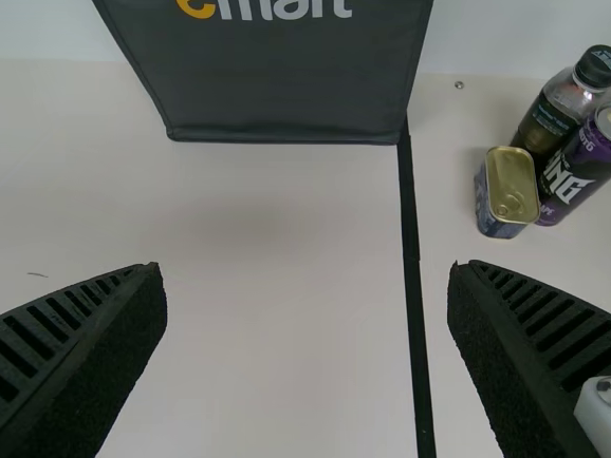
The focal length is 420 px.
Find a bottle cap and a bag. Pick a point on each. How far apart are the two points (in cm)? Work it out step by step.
Bottle cap: at (603, 64), depth ≈ 38.4 cm
Bag: at (255, 68), depth ≈ 41.5 cm
Difference across the image ≈ 33.1 cm
Depth difference = 41.5 − 38.4 = 3.1 cm
Straight-line distance = √(difference across the image² + depth difference²) = √(33.1² + 3.1²) = 33.2 cm
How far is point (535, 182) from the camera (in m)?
0.47
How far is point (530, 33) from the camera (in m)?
0.54
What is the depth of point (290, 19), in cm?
36.2
